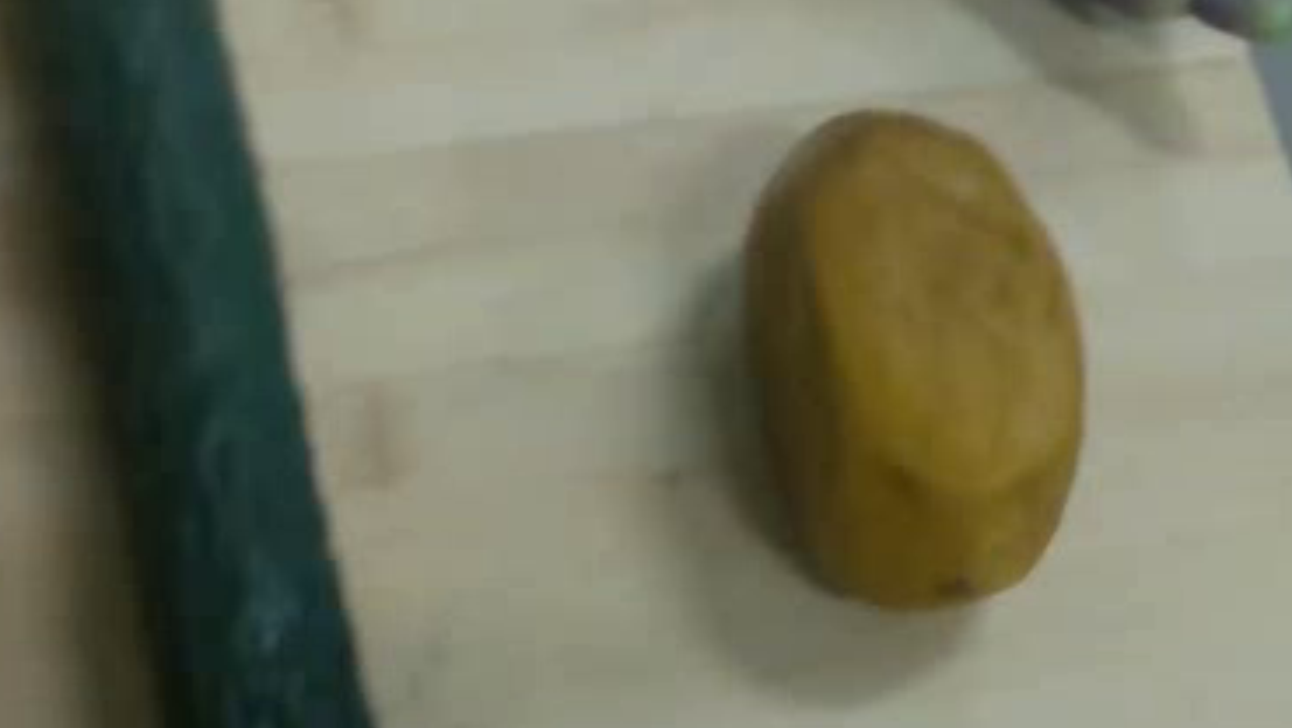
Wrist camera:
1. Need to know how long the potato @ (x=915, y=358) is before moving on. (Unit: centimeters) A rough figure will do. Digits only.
9
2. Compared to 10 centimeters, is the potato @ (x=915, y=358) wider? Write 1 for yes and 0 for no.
0
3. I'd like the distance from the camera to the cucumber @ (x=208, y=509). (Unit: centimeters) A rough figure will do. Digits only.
35
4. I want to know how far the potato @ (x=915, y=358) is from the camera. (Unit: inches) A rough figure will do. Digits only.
14
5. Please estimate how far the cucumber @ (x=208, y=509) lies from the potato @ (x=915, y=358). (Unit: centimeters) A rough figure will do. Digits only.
12
